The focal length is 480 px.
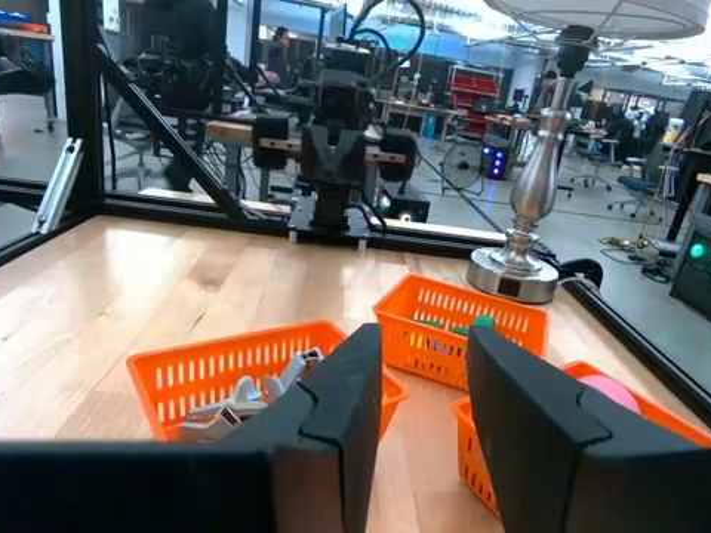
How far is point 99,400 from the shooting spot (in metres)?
0.356

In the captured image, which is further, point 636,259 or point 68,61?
point 636,259

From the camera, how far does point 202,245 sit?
67.1 cm

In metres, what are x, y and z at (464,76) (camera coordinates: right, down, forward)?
(0.943, -1.643, 4.087)

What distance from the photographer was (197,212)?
2.447 ft

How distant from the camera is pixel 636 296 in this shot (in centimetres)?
306.3

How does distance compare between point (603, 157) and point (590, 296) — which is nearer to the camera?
point (590, 296)

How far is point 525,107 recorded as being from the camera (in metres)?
4.176

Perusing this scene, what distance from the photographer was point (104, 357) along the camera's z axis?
1.329 feet

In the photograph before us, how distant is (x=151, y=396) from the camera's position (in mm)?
315

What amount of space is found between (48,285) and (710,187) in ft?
12.954

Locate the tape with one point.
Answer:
(615, 393)

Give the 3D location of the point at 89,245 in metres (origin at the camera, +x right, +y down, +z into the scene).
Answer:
(-0.331, -0.027, 0.620)

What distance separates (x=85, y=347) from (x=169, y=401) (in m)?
0.142

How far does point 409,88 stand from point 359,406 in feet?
14.193

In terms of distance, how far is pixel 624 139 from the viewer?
13.764 feet

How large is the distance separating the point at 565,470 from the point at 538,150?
628 millimetres
